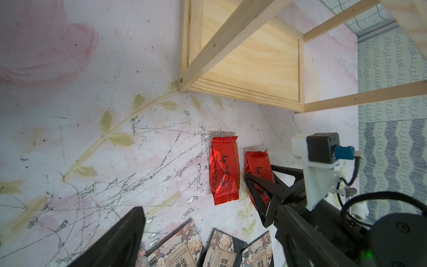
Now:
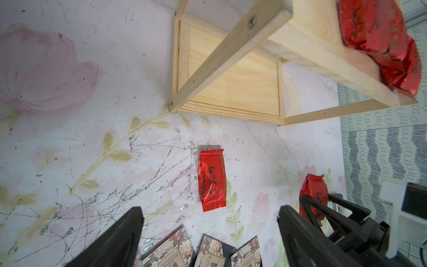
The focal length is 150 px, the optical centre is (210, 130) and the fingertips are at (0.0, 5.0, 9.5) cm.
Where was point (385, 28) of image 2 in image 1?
out of view
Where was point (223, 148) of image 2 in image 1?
[237, 135]
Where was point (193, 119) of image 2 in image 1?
[204, 100]
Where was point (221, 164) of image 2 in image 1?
[235, 153]
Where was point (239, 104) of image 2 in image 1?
[256, 86]
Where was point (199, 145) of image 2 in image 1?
[211, 131]
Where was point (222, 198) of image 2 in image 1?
[234, 190]
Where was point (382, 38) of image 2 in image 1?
out of view
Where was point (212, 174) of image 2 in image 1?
[225, 164]
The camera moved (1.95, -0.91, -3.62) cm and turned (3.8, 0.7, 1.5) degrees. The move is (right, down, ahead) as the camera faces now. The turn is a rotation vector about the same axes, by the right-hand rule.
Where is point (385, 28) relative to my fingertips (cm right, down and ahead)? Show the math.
Same point in image 1: out of view, so can't triangulate
Depth by eye ≈ 15.1 cm
Right of the camera ≈ 17.7 cm
Down from the camera ≈ -9.6 cm
Offset = (right, down, depth) − fingertips = (17.7, -9.6, 15.1) − (0.0, 5.0, 9.5) = (17.7, -14.6, 5.6) cm
Between the fingers? no
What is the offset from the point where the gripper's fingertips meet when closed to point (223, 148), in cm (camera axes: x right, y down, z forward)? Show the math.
Same point in image 1: (237, 135)
Lens distortion: small
Corrected for the turn = (237, 135) rotated by (-3.8, -0.7, -1.5) degrees = (235, 144)
Shift in x = 235 − 223 = 12 px
Pixels from centre = 235 − 210 = 25 px
Depth = (focal length × move right − pixels from centre × move ahead) ÷ shift = (150 × 1.95 − 25 × (-3.62)) ÷ 12 = (292.5 − (-90.5)) ÷ 12 = 383 ÷ 12 = 31.9 cm
Right of the camera ≈ 2.7 cm
Down from the camera ≈ 3.6 cm
Offset = (right, down, depth) − fingertips = (2.7, 3.6, 31.9) − (0.0, 5.0, 9.5) = (2.7, -1.4, 22.4) cm
Between the fingers? no
